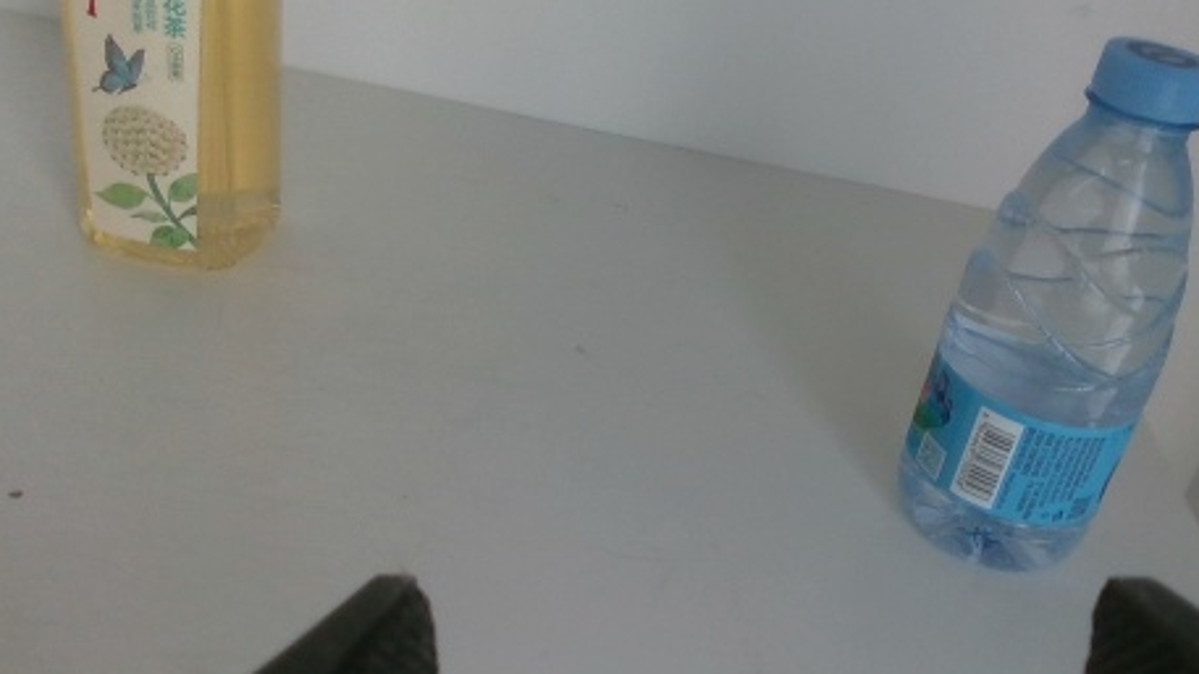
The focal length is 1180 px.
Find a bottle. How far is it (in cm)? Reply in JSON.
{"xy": [1063, 310], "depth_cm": 34.7}
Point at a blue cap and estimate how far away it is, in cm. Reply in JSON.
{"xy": [1158, 79], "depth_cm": 31.7}
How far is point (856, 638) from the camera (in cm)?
35.6
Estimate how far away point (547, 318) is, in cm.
46.9
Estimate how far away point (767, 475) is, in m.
0.415
